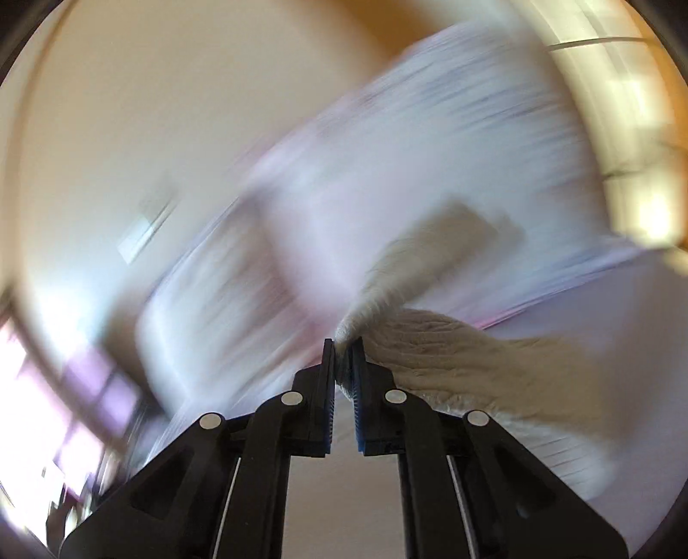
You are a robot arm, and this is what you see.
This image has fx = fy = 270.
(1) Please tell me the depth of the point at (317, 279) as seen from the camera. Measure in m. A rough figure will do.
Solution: Maybe 0.40 m.
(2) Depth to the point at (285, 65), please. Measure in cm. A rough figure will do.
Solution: I'd estimate 36 cm.
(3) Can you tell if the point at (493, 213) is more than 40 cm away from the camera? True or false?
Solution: False
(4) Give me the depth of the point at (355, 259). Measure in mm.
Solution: The point at (355, 259) sits about 325 mm away.
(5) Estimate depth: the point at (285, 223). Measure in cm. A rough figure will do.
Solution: It's about 40 cm away.
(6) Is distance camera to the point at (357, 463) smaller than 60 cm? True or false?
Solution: True
